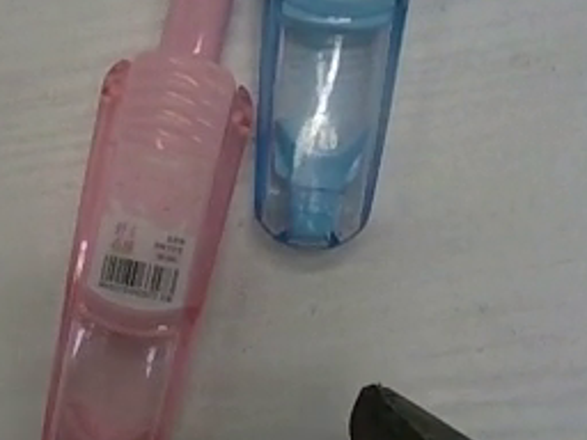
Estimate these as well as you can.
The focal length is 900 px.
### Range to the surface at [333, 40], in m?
0.158 meters

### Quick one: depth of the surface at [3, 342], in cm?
16.4 centimeters

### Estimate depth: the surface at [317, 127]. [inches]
6.3 inches

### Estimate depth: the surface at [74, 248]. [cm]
15.8 centimeters

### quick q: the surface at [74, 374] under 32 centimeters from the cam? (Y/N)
Y

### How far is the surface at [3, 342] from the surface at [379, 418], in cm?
7.3 centimeters

